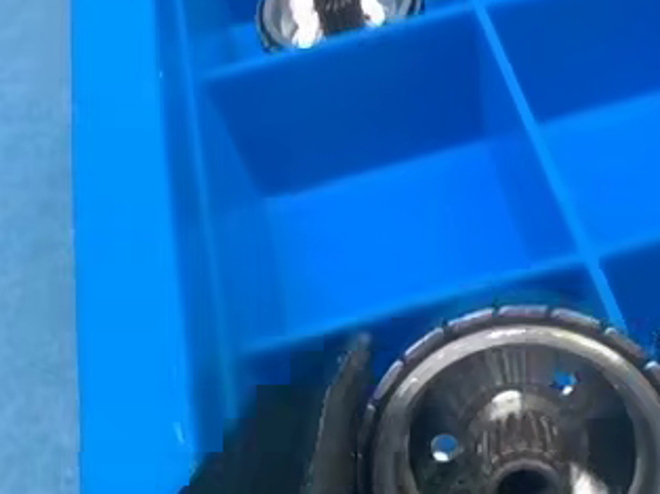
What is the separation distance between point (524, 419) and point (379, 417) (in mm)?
17

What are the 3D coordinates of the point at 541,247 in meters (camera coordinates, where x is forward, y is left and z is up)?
(0.140, -0.037, 0.000)

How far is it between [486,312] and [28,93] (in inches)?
6.76

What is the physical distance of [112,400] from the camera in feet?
0.324

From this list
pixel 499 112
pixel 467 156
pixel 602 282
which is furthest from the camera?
pixel 467 156

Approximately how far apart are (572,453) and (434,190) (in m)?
0.085

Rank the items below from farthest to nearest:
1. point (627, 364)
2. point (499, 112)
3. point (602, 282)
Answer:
point (499, 112) > point (602, 282) > point (627, 364)

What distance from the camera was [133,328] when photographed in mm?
103

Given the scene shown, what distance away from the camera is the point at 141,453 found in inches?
3.67

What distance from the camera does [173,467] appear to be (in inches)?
3.57

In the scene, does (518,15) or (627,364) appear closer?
(627,364)

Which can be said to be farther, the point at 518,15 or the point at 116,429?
the point at 518,15

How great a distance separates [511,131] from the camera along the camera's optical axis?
143 mm

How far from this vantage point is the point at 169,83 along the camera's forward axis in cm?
13.2

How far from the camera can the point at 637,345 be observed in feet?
0.292

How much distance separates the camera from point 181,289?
106 millimetres

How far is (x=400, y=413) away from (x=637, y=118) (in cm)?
10.2

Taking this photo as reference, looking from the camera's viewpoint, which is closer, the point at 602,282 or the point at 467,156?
the point at 602,282

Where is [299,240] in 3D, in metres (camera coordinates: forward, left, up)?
(0.169, 0.006, 0.001)

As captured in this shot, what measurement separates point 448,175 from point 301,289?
0.038 metres

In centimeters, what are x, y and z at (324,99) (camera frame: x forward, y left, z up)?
(16.0, 0.1, 2.8)

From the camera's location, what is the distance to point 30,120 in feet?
0.724
